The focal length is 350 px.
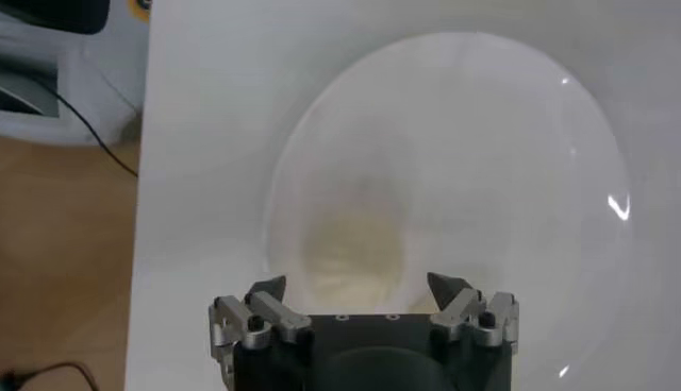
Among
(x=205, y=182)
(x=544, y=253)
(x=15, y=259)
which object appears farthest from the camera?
(x=15, y=259)

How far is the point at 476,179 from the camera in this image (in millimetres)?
291

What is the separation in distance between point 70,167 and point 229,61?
0.861 meters

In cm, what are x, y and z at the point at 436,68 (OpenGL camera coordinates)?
(7.0, 9.9, -26.6)

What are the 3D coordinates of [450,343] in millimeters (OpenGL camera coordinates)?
(44, -60, -147)

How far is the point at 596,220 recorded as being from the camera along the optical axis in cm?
31.0

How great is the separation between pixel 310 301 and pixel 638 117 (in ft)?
1.096

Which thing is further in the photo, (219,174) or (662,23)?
(662,23)

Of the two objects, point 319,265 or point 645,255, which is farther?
point 645,255

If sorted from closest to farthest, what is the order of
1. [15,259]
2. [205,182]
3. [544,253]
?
[205,182] < [544,253] < [15,259]

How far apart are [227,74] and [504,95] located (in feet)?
0.708

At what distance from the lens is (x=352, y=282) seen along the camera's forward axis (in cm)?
27.9

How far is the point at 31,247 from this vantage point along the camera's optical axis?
2.867 ft

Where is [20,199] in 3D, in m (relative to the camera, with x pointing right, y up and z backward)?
(-0.797, 0.001, -0.861)

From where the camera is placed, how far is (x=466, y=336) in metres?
0.151

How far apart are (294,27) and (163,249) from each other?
7.49 inches

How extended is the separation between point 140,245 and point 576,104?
352 millimetres

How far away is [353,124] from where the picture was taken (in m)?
0.267

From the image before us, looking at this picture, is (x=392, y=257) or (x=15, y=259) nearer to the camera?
(x=392, y=257)

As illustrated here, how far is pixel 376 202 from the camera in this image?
27.8 centimetres

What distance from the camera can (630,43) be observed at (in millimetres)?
310

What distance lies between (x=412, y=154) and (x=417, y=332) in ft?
0.521

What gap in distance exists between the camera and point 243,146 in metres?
0.261
